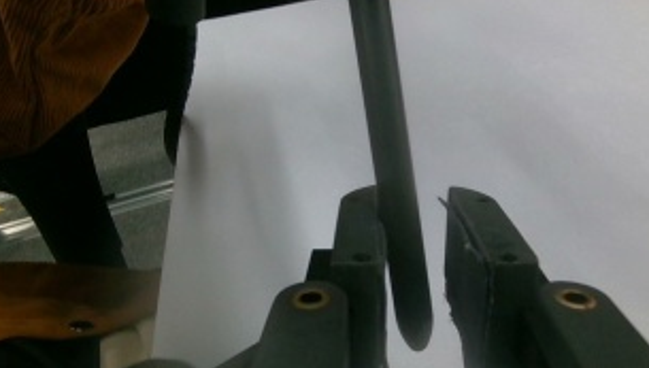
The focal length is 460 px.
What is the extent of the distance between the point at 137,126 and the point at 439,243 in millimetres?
1661

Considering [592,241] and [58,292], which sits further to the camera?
[58,292]

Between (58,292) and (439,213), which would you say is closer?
(439,213)

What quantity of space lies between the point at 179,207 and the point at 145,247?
100.5 cm

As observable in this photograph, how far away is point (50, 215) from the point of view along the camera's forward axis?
1.506ft

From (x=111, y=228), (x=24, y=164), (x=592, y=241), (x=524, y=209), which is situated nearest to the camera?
(x=592, y=241)

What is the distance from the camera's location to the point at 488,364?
7.3 centimetres

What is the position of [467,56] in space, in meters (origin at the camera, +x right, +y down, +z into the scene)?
(0.108, -0.097, 0.343)

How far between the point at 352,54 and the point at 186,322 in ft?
0.828

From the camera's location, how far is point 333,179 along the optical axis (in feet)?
0.863

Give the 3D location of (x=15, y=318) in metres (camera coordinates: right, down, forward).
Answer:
(-0.188, 0.083, 0.302)

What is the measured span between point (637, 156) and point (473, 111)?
97mm

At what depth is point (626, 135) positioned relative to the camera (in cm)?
24.3

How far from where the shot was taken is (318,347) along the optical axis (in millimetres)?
60

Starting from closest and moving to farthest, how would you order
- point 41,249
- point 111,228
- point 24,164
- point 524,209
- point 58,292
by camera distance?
point 524,209 < point 58,292 < point 24,164 < point 111,228 < point 41,249

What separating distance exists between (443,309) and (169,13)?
0.550 ft

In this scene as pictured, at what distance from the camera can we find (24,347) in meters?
0.280

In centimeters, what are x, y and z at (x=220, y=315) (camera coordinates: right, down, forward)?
(-4.5, 5.8, 20.7)

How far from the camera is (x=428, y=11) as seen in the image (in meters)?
0.419

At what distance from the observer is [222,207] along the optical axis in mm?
263

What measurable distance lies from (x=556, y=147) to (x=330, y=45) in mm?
219

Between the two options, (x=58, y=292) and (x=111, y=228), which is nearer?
(x=58, y=292)

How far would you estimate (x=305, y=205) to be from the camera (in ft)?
0.824
